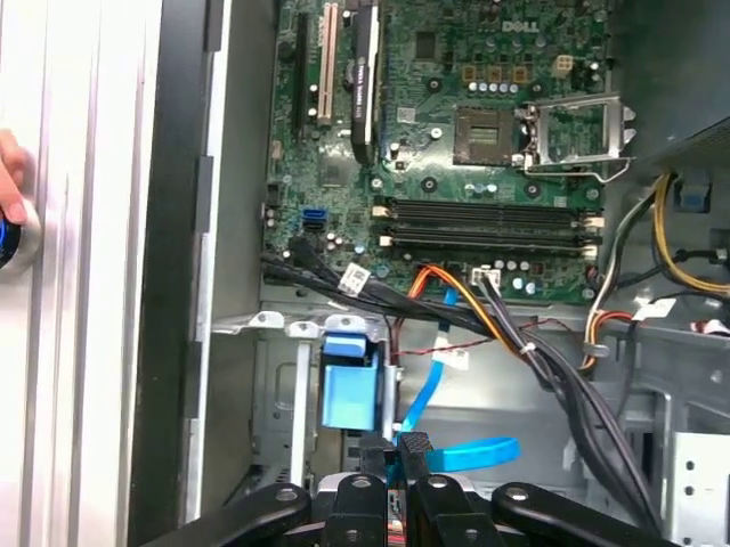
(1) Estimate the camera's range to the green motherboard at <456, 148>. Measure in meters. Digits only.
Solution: 0.330
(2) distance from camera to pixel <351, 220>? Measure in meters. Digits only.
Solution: 0.333
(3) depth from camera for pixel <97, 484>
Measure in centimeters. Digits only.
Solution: 36.0
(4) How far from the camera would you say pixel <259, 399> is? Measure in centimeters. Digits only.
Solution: 34.8
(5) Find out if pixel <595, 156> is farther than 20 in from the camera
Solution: no
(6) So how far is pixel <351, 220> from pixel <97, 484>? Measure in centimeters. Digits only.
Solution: 29.4
